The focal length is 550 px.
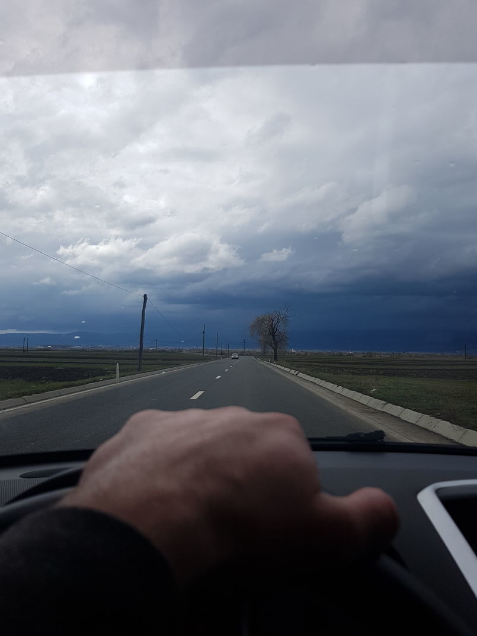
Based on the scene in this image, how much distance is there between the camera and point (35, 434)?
7.52 metres

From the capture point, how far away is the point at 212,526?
1.11 m

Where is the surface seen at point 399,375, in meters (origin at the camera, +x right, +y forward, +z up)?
(5.68, 19.62, -2.04)

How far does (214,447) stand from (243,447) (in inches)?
2.5

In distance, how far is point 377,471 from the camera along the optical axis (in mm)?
3372

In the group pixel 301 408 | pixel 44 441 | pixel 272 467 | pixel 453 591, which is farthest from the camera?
pixel 301 408

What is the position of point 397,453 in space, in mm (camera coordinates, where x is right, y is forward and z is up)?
(1140, 3997, -967)

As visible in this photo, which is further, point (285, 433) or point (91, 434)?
point (91, 434)

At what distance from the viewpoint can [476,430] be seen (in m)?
6.56

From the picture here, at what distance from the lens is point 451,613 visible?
183 cm

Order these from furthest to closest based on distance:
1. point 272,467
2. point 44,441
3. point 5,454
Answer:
point 44,441
point 5,454
point 272,467

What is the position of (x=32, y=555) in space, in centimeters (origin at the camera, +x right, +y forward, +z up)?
(-37, 101, -42)

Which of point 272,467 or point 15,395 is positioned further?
point 15,395

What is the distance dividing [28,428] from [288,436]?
7.71 m

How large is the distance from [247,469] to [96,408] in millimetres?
9952

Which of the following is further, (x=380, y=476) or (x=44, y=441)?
(x=44, y=441)

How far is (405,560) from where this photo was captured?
8.19 feet

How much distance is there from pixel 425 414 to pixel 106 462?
798 centimetres

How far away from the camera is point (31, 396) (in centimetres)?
1314

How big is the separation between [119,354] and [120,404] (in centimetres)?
6588

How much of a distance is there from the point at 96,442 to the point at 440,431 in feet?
14.3

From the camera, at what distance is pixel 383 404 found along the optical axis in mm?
11127

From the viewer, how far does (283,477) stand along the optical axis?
1172 mm
